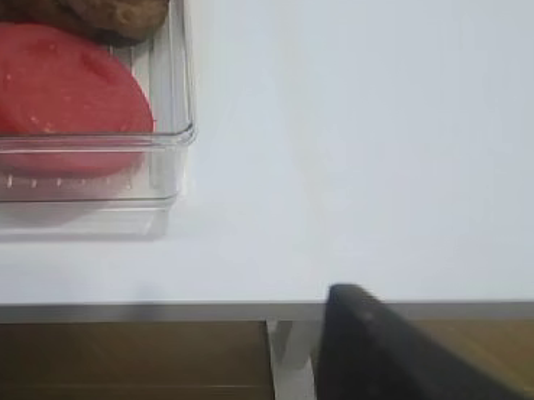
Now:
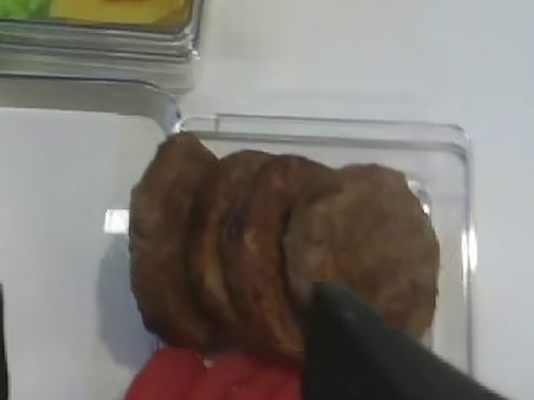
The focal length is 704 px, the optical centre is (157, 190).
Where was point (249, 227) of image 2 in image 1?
out of view
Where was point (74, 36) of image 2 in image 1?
out of view
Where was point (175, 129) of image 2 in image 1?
out of view
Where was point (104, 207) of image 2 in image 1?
out of view
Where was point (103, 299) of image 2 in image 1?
out of view
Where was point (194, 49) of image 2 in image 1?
out of view
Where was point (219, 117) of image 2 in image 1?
out of view
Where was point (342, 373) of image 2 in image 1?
on the gripper
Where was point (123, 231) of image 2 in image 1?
out of view
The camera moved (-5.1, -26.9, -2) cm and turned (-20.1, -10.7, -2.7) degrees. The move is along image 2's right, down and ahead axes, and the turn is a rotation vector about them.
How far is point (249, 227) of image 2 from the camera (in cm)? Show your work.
Match in image 1: out of view, so can't triangulate
Depth ≈ 29.6 cm
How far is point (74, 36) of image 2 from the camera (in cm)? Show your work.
Match in image 1: out of view, so can't triangulate
Depth ≈ 36.9 cm
